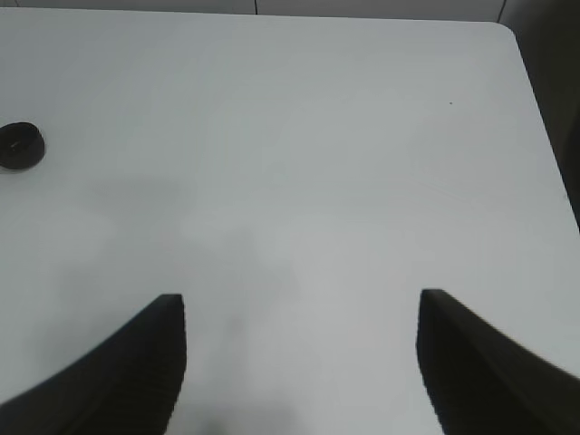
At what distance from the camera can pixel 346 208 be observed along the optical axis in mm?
421

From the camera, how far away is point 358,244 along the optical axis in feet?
1.307

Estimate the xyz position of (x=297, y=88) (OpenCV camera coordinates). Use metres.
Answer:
(0.009, -0.130, 0.520)

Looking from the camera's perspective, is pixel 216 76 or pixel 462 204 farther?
pixel 216 76

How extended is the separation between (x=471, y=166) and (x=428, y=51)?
7.48 inches

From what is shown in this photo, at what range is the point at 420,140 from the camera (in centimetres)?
47.7

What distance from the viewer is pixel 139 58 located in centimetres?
54.2

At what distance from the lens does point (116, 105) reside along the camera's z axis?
0.492m

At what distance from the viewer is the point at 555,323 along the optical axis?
36.0 cm

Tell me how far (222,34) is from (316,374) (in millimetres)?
429

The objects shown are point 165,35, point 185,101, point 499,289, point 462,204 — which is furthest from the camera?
point 165,35

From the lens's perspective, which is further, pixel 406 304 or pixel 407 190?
pixel 407 190

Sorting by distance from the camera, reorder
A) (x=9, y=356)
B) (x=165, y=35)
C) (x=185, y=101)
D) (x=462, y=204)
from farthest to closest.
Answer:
(x=165, y=35) > (x=185, y=101) > (x=462, y=204) > (x=9, y=356)

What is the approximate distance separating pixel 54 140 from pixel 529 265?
46.1cm

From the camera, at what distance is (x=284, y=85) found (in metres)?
0.522

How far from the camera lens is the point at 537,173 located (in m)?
0.453

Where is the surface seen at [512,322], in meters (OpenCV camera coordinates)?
(0.175, 0.095, 0.360)

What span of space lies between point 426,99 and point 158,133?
0.297m

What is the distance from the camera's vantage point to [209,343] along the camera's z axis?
1.125ft

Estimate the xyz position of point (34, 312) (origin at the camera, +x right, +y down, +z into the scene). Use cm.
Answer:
(-19.7, 8.5, 35.3)

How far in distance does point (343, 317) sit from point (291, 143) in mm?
192

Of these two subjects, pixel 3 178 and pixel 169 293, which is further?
pixel 3 178
